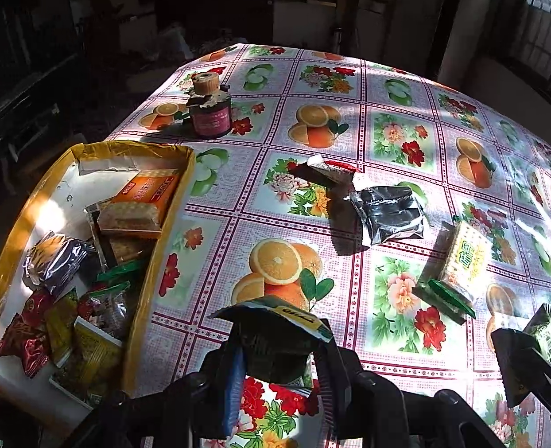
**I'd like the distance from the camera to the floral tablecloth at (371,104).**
The camera is 38.0 centimeters from the floral tablecloth at (371,104).

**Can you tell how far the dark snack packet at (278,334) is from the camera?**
9.7 centimeters, roughly.

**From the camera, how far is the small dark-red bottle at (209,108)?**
It's about 32.5 centimeters away.

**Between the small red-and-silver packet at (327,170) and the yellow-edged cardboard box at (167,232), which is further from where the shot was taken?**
That would be the small red-and-silver packet.

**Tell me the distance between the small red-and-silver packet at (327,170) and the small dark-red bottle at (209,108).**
~17.1 centimeters

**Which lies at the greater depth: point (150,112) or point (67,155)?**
Probably point (150,112).

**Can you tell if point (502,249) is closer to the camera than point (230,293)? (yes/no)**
no

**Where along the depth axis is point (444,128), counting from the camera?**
I'd say 35.4 centimeters.

